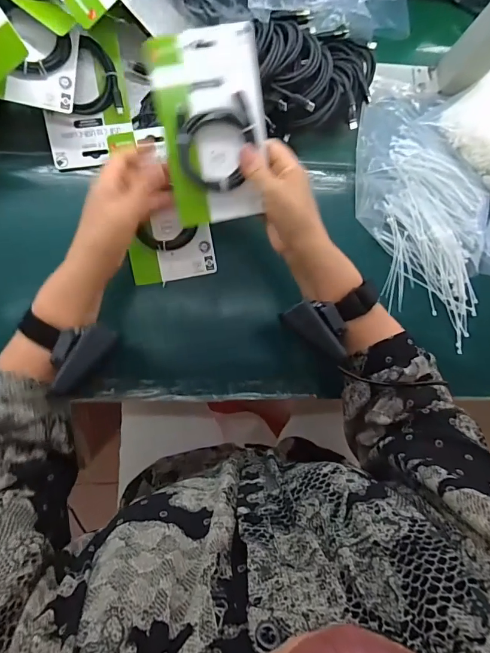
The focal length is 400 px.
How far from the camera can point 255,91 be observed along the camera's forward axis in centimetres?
37.8

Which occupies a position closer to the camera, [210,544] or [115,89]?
[210,544]

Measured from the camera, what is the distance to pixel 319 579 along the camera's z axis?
24.0 cm

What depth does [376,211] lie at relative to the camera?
0.499 meters

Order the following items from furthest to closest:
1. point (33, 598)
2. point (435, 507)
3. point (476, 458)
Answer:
point (476, 458) > point (435, 507) > point (33, 598)

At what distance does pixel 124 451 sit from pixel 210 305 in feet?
1.096

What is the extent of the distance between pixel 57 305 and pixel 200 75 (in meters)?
0.266

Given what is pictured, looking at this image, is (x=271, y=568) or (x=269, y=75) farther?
(x=269, y=75)

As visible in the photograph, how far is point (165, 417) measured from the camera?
2.305 feet

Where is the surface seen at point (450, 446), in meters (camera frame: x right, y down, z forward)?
(0.170, 0.098, 0.347)

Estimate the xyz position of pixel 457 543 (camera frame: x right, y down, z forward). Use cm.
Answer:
(12.9, 13.2, 26.0)

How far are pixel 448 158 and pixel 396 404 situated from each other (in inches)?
13.34

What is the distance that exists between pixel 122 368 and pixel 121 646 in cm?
29.5

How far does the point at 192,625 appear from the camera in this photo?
0.213 m

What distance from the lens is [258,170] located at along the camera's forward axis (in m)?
0.375

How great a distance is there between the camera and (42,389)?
35.6 centimetres

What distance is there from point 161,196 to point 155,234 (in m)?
0.047

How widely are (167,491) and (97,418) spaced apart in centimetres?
55.6

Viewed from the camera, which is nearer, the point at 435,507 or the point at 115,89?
the point at 435,507

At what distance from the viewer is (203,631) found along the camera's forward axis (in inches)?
8.25

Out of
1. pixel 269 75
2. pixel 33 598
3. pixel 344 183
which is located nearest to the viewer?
pixel 33 598

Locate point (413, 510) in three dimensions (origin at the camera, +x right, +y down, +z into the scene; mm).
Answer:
(113, 124, 285)

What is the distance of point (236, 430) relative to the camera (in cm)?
73.3
